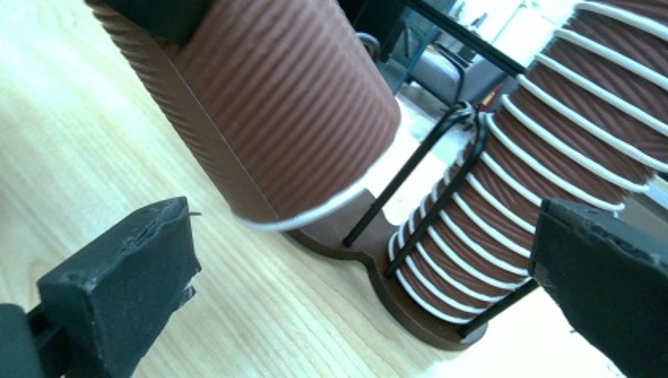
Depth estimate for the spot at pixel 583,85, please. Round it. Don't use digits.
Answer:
Six inches.
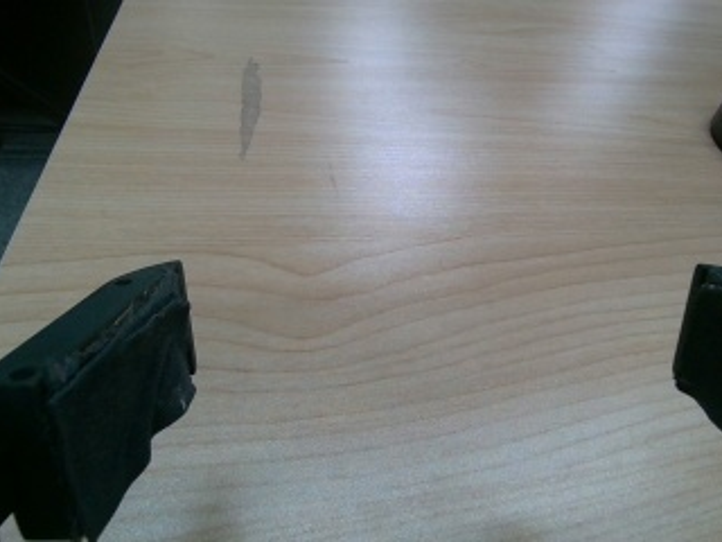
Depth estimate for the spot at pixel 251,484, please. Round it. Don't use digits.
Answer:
Five inches.
